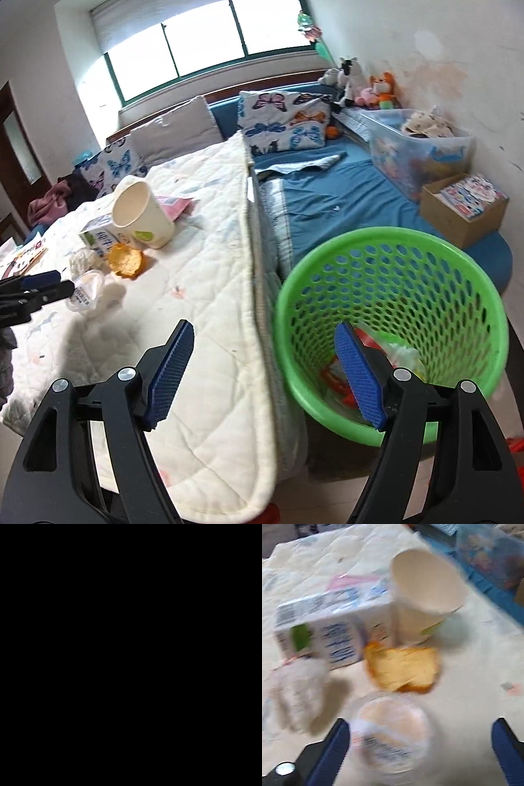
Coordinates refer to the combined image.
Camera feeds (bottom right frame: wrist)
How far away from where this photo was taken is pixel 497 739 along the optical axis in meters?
0.099

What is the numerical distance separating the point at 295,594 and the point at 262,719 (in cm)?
20.4

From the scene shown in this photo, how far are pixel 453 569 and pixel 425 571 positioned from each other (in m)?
0.026

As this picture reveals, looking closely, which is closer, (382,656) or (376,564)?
(382,656)

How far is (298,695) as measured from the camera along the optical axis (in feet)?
0.535

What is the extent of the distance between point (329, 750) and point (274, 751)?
0.404 feet

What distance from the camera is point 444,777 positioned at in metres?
0.161

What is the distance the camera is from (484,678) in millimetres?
224

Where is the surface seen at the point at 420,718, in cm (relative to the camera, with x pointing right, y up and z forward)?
(2.0, -4.6, 16.6)

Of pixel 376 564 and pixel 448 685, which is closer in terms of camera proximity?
pixel 448 685

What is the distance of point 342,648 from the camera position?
217 millimetres

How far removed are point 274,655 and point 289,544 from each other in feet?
1.045

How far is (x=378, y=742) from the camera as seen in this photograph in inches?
5.81

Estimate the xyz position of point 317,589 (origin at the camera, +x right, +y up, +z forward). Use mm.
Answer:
(-114, 97, 333)

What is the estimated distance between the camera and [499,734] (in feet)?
0.318

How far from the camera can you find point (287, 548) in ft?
1.407

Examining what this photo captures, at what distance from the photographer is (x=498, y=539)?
794 mm

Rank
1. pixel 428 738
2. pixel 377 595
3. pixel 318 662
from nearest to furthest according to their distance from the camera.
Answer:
pixel 428 738 → pixel 318 662 → pixel 377 595

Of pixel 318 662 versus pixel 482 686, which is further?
pixel 482 686

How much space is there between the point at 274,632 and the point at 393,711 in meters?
0.114

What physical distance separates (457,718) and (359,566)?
29.8 cm

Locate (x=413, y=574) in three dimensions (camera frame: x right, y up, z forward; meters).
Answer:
(0.017, 0.073, 0.204)

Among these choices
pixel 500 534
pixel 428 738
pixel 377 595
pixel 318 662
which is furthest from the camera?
pixel 500 534
